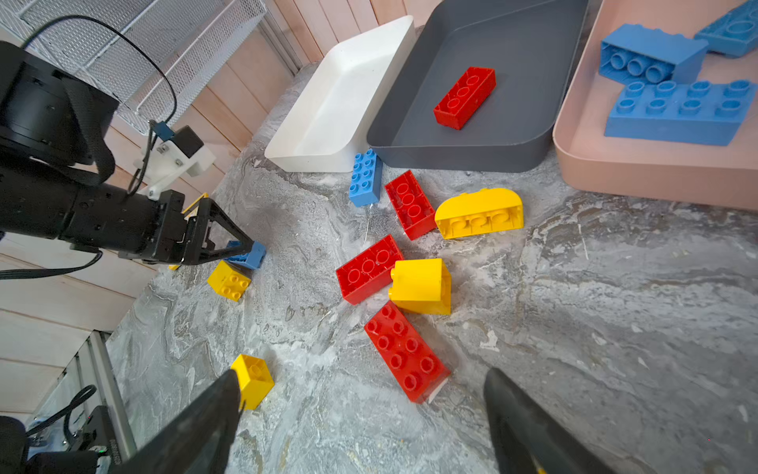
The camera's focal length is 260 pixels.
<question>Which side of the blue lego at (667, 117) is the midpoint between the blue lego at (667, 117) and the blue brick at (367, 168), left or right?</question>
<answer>Left</answer>
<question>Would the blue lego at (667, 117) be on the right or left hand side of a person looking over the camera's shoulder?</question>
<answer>Right</answer>
